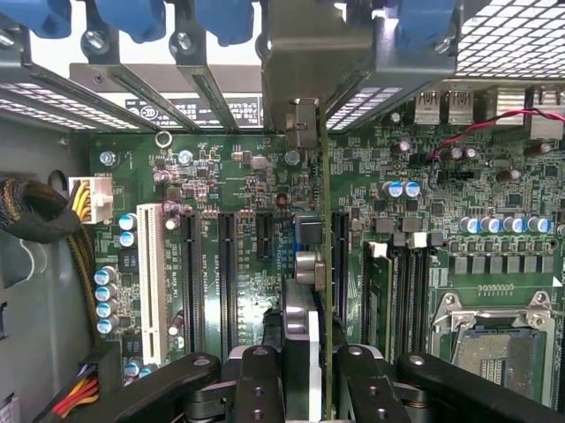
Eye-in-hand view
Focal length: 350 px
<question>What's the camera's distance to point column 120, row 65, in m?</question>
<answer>Roughly 0.084 meters.</answer>
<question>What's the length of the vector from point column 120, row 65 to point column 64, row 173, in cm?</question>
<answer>Roughly 11.9 centimeters.</answer>
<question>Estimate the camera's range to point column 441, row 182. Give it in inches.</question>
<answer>Roughly 7.7 inches.</answer>
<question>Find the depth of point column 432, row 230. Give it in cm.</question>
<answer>Roughly 19.8 centimeters.</answer>
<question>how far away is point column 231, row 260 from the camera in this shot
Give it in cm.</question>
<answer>Roughly 19.3 centimeters.</answer>
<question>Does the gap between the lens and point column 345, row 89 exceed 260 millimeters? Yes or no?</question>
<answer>No.</answer>
